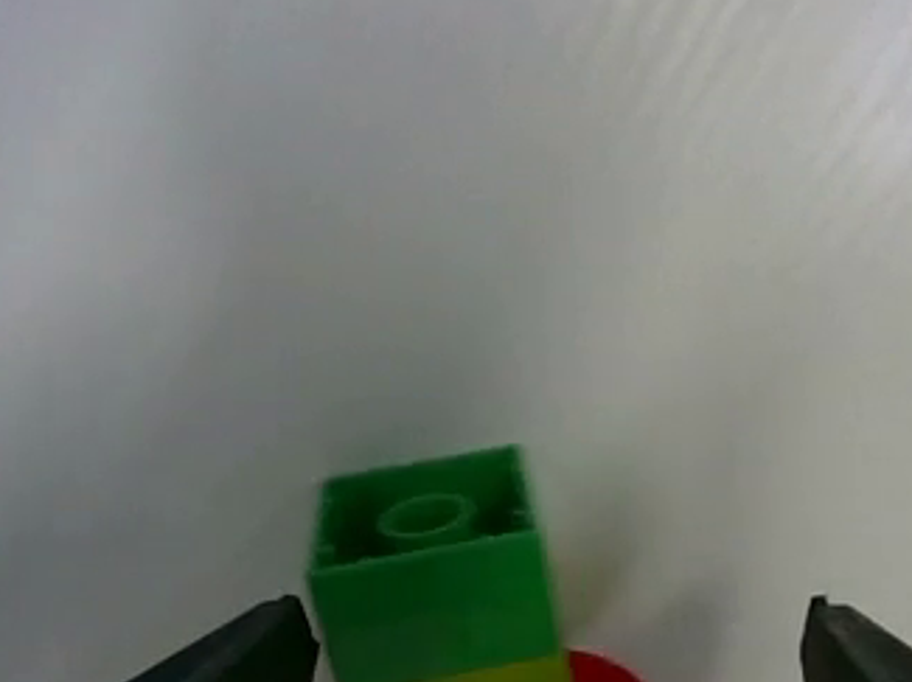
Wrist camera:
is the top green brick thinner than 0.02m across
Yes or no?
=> No.
